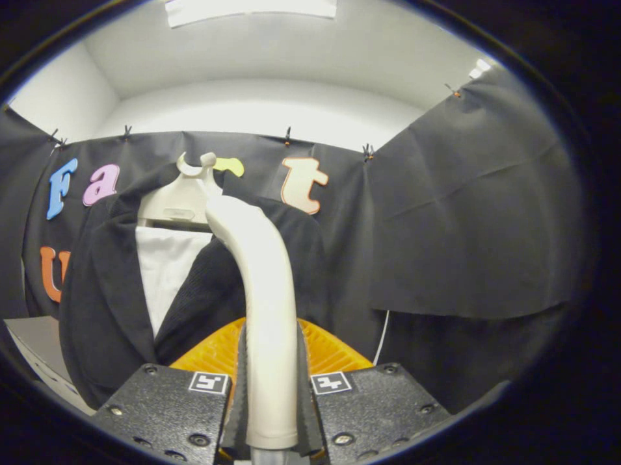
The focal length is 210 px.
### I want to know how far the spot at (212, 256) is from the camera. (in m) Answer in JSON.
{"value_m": 0.213}

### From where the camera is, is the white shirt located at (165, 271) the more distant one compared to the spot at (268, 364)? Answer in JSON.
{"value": true}

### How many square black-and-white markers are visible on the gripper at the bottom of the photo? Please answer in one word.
Two

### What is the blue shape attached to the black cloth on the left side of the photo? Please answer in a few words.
A letter F

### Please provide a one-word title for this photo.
Steaming

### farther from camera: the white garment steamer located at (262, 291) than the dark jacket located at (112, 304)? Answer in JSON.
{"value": false}

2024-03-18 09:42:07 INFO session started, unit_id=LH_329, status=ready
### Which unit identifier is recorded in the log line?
The recorded unit identifier is LH_329.

